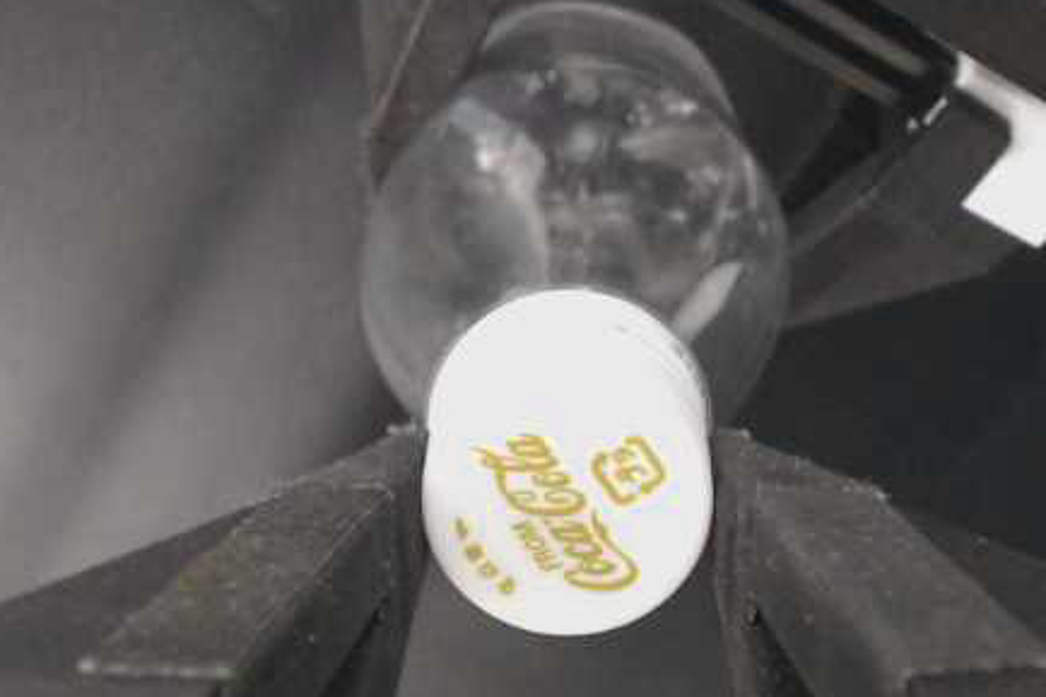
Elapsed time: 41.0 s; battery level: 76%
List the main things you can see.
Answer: Clear bottle, white cap, dark gripper fingers
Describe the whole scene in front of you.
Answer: A clear bottle with a white cap is seen from its cap end, between two dark gripper fingers. The cap has gold Coca-Cola lettering on it. The surroundings are mostly grey and black, with a bright white patch at the right edge.
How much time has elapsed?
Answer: The elapsed time is 41.0 s.
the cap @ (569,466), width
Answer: around 27 mm
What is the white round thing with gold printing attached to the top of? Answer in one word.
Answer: Bottle
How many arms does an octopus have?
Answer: Eight arms
